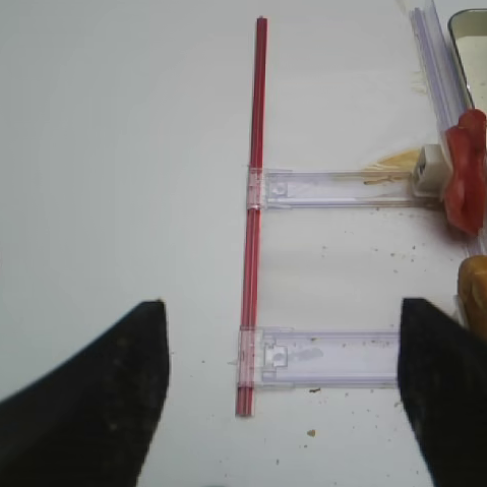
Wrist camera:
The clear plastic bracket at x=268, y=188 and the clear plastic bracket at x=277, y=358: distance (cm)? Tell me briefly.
Somewhere around 14.2 cm.
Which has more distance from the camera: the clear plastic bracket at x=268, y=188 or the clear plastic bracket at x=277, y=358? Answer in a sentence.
The clear plastic bracket at x=268, y=188 sits farther back.
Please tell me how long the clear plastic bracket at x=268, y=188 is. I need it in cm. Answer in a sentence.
I'd say 13.4 cm.
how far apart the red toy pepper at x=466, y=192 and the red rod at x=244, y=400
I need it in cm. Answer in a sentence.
It comes to 20.2 cm.
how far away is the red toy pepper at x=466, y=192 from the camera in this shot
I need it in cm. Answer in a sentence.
I'd say 34.3 cm.
